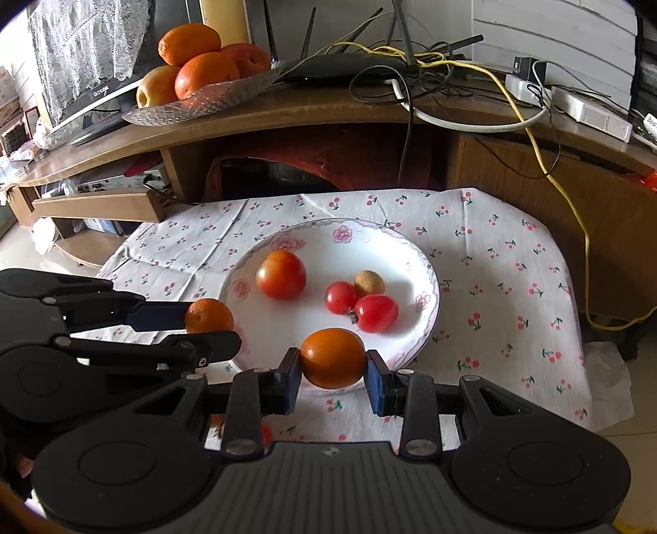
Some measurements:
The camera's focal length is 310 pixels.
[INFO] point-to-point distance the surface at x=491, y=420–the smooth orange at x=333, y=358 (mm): 80
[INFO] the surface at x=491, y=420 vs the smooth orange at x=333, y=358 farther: smooth orange at x=333, y=358
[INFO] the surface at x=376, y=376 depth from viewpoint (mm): 110
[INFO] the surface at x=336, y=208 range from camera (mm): 363
